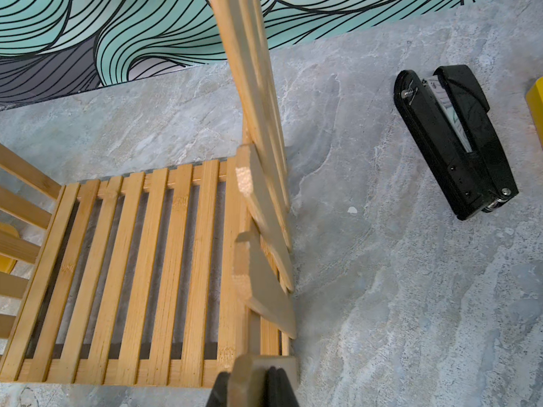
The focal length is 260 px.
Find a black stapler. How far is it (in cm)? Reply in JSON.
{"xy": [454, 138], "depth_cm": 23.4}
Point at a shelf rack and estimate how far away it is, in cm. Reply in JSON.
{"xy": [149, 265], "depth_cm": 25.9}
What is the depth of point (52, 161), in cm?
38.0
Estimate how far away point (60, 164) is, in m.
0.37
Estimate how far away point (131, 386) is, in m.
0.24
